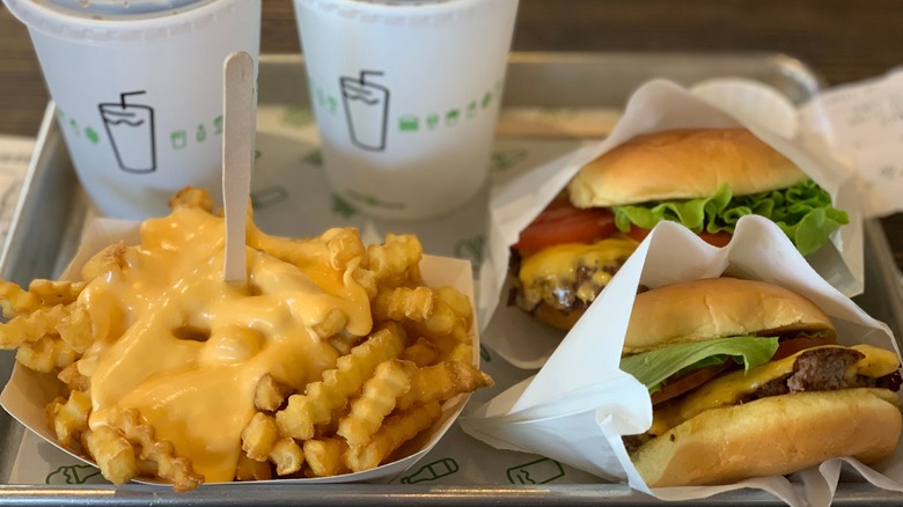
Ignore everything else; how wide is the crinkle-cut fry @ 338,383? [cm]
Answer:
1.2
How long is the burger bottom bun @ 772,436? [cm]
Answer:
9.6
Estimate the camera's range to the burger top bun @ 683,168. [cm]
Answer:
56.4
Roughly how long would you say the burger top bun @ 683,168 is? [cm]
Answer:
9.4
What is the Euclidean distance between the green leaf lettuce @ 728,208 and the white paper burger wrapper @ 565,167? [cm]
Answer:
8.2
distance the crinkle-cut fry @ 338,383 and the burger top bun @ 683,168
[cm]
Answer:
18.3
